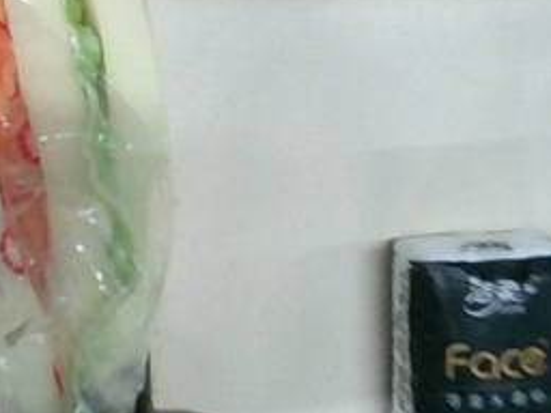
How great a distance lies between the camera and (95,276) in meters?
0.129

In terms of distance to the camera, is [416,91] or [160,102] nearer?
[160,102]

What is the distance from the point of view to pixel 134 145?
13.3cm

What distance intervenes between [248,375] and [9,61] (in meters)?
0.190

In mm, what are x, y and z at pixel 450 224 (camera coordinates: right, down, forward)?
(60, 6, 303)

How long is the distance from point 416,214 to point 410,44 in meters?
0.059

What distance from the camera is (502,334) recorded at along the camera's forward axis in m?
0.288

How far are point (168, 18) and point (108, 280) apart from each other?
158 mm

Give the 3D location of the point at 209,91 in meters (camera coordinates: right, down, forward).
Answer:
(-0.022, -0.039, 0.277)

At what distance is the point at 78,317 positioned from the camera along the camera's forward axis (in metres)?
0.128

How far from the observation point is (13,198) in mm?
127

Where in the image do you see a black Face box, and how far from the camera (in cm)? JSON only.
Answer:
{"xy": [485, 347], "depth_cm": 28.7}

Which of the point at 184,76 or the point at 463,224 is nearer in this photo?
the point at 184,76

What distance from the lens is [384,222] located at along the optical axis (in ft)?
0.978

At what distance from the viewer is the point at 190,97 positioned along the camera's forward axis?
27.6 cm

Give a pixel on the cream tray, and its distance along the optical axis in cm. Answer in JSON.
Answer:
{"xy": [450, 115], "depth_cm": 29.5}

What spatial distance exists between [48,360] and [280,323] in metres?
0.177

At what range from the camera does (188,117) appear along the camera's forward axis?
277 mm
